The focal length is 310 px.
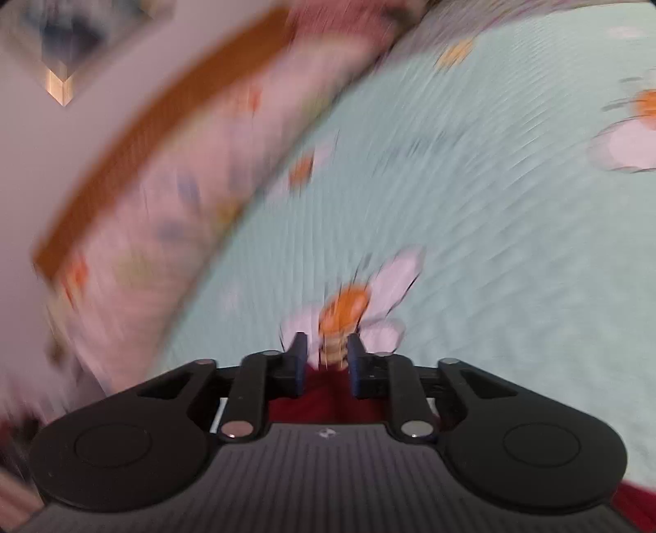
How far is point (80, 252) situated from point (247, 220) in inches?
14.95

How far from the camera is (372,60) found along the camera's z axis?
0.79m

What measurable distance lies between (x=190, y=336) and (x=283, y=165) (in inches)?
15.15

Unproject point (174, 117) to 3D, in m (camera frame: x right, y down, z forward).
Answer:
(-0.627, -0.603, 0.992)

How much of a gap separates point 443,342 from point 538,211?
0.10 m

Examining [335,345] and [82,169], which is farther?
[82,169]

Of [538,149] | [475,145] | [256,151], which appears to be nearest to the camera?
[538,149]

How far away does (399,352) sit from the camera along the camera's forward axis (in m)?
0.16

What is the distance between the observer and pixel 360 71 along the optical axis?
0.77m

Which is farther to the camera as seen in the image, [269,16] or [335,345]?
[269,16]

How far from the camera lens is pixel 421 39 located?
0.63m

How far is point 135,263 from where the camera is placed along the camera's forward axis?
491 millimetres

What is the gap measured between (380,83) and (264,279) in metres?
0.49

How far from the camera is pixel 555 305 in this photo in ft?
0.37

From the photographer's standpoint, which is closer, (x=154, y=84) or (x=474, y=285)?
(x=474, y=285)

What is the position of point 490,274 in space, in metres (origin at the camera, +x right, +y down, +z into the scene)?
(0.086, 0.003, 0.150)

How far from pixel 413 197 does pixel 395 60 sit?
1.967ft

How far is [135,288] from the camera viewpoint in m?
0.49

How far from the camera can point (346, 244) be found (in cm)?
26.6

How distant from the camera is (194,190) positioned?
54.8 cm

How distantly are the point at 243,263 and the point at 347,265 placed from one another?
0.21 meters

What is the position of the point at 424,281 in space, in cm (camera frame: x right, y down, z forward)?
(5.7, 0.8, 18.2)

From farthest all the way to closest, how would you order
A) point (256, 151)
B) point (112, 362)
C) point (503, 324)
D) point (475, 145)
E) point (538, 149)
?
point (256, 151), point (112, 362), point (475, 145), point (538, 149), point (503, 324)
